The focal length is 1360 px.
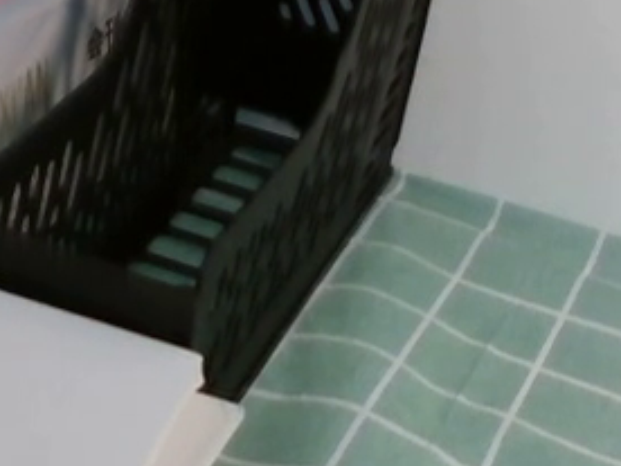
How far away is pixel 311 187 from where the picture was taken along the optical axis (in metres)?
0.498

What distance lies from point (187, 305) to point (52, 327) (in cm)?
4.3

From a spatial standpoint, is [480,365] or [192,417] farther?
[480,365]

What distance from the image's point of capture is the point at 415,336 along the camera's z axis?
1.786ft

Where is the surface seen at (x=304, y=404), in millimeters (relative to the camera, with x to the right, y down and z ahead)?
(-2, 63, 498)

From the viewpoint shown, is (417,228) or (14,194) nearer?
(14,194)

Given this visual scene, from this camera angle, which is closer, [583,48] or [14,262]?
[14,262]

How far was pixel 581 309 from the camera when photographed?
0.579 metres

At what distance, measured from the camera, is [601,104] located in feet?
1.974

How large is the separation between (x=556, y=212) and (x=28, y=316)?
0.980ft

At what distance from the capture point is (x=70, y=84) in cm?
56.3

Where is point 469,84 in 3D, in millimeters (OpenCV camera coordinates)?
(69, -65, 618)

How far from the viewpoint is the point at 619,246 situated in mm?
621

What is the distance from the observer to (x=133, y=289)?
0.407 m

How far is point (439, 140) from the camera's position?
63.5cm

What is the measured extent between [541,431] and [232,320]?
0.440ft

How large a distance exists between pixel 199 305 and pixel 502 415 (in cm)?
15.9

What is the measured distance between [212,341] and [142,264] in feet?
0.454

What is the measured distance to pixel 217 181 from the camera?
0.624 metres

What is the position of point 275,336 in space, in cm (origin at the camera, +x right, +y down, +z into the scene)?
(-1.3, 4.0, 52.0)

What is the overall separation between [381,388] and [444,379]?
27 mm
